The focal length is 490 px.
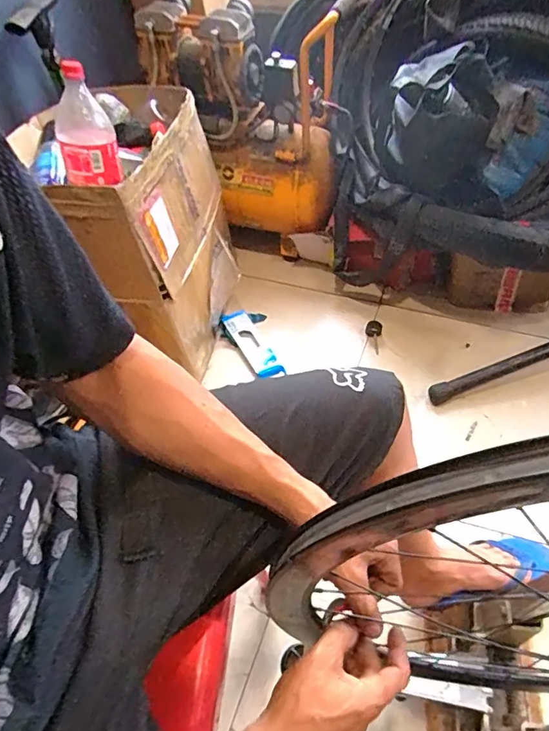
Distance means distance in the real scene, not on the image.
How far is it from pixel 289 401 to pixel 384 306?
36.23 inches

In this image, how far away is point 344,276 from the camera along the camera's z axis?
141.6 centimetres

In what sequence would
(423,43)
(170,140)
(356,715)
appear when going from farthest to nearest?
1. (423,43)
2. (170,140)
3. (356,715)

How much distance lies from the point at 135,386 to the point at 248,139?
1106 mm

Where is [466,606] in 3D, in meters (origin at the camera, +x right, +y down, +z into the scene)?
(0.329, 0.408, 0.778)

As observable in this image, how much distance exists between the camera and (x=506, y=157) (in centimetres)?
111.8

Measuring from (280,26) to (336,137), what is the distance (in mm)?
460

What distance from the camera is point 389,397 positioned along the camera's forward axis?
1.778 feet

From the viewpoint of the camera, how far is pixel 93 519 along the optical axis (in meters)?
0.444

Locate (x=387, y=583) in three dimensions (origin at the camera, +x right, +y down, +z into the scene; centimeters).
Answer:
(11.5, 21.6, 46.9)

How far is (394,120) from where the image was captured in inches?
45.22

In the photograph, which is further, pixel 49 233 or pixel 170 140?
pixel 170 140

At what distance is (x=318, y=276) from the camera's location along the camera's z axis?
147.9 centimetres

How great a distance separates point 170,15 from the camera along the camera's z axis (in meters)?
1.236

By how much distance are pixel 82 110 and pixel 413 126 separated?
68.3 centimetres

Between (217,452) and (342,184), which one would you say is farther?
(342,184)

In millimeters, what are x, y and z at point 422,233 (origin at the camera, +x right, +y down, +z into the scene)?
(365, -317, 1160)

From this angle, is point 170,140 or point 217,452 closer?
point 217,452

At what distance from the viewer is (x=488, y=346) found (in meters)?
1.252

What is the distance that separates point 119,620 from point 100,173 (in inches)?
30.47

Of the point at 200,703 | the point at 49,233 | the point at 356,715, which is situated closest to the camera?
the point at 49,233

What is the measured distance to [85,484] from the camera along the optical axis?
0.459 m

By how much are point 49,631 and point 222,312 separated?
1060 mm
